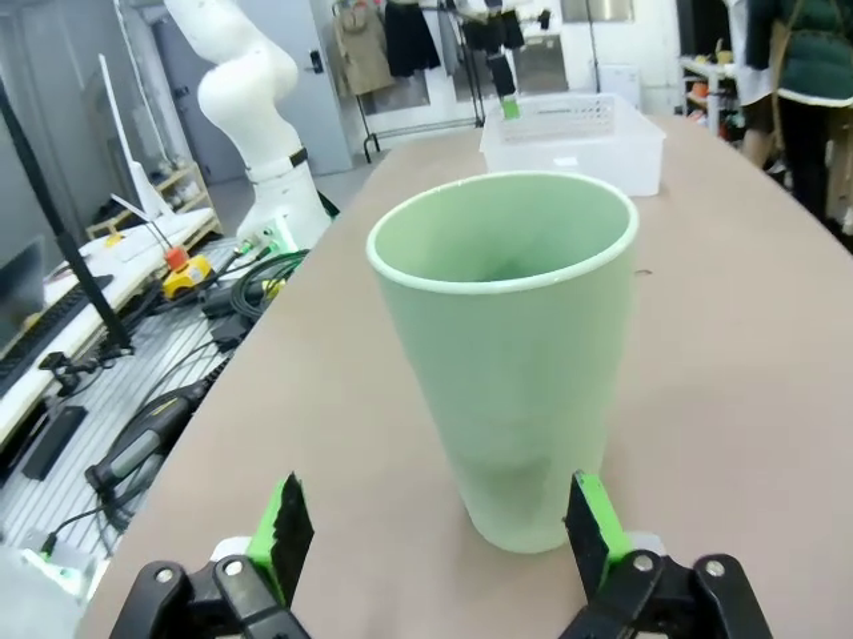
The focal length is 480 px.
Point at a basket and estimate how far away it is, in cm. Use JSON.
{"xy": [584, 149], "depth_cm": 48.5}
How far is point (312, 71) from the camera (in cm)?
330.9
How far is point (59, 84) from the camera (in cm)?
201.2
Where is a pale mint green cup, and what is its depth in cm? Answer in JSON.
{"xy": [537, 300], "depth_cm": 11.9}
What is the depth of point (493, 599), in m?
0.20
